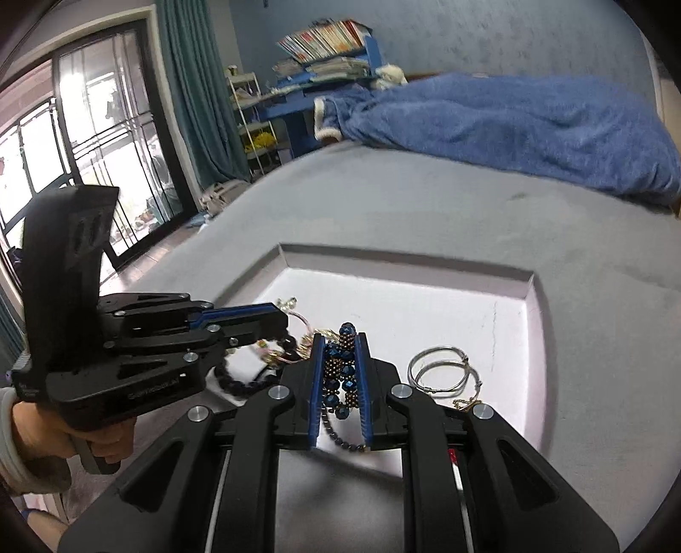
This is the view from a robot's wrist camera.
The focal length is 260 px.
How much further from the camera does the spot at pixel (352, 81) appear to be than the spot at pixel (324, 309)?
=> 76.5 centimetres
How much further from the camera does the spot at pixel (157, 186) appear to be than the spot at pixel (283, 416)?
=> 158.8 centimetres
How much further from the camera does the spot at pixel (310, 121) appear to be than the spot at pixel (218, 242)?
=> 128.3 centimetres
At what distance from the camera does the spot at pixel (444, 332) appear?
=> 20.8 centimetres
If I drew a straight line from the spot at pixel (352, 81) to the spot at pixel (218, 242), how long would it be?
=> 112.4 centimetres
